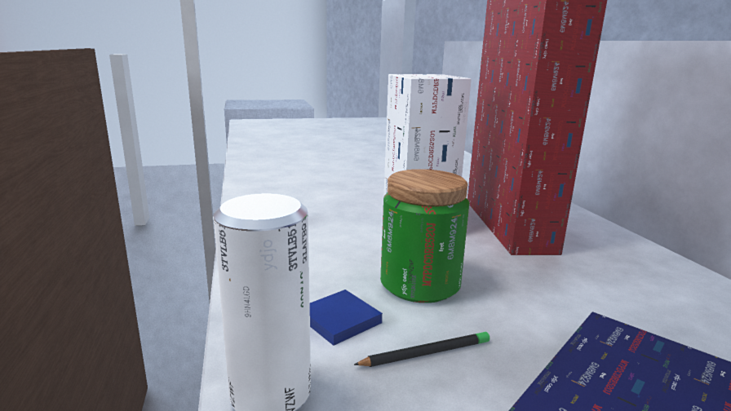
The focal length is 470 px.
**Question:** Which object lies further away from the lens, the can @ <265, 301> or the tile @ <342, 316>?
**Answer:** the tile

**Question:** Give me the direct distance from the can @ <265, 301> to the pen @ <423, 350>.
**Answer:** approx. 14.7cm

**Question:** I need to know which of the point at <228, 229> and the pen @ <423, 350> is farther from the camera.
**Answer:** the pen @ <423, 350>

**Question:** How far does the jar @ <423, 234> lie from the point of view of this shot?
**Answer:** approx. 39.9cm

**Question:** What is the Euclidean distance between the tile @ <342, 316> and the jar @ <423, 234>?
**Answer:** approx. 9.7cm

